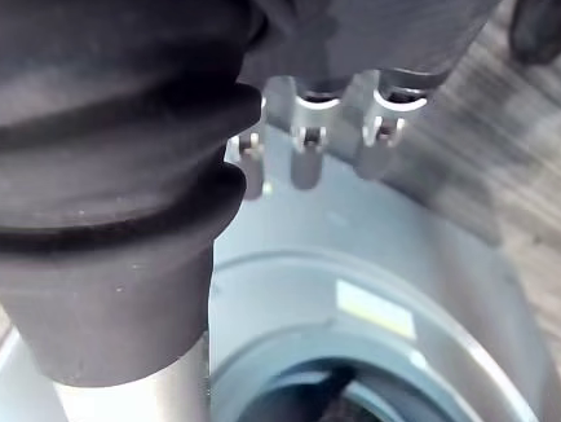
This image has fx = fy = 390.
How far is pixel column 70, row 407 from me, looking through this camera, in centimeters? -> around 8.9 cm
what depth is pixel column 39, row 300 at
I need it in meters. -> around 0.066 m
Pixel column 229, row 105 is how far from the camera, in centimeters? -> around 6.3 cm
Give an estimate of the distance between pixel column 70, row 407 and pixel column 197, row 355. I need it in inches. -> around 1.2 in
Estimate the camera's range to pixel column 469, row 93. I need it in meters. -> around 0.584 m
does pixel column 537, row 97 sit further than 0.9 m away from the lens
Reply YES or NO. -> NO
